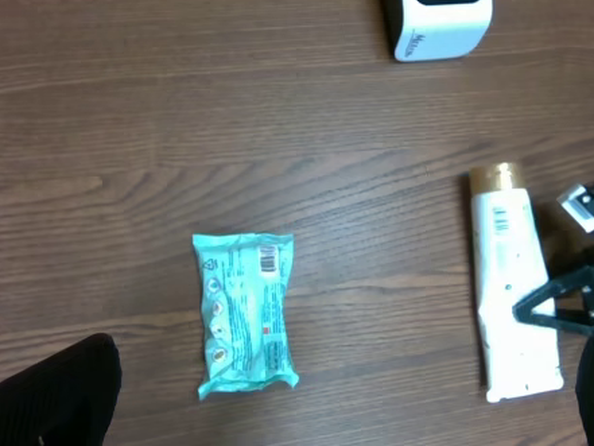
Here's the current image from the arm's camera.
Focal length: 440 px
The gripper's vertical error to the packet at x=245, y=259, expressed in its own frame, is 131 mm down.
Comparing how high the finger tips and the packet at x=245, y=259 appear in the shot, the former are lower.
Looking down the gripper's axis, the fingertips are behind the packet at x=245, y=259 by 239 mm.
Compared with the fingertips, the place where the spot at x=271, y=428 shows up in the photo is lower.
